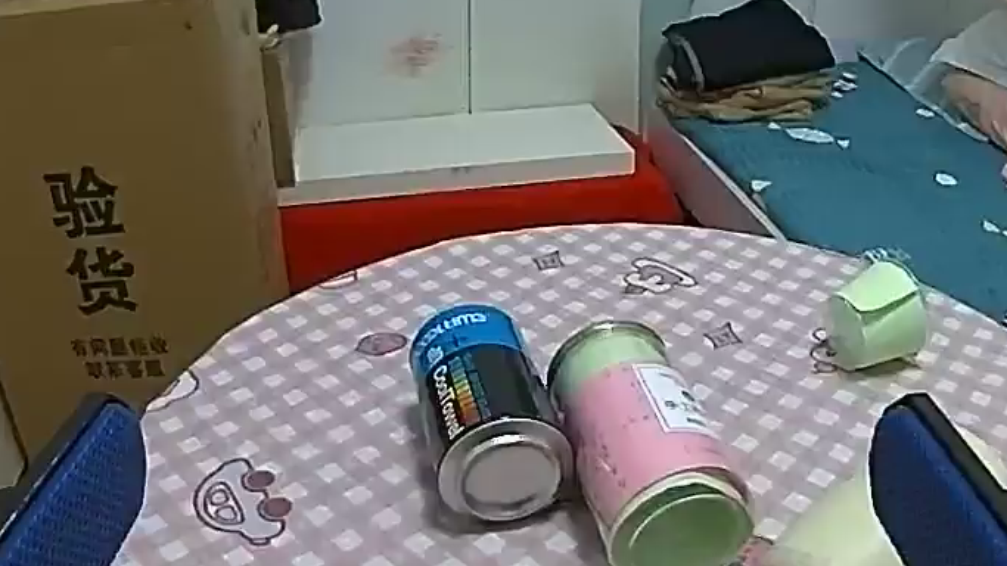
check: width of the can near (504, 456) < 2.5 cm? Reply YES or NO.
NO

Which one is closer to the lens, the can near (504, 456) or the tall cardboard box near (96, 111), in this image?
The can

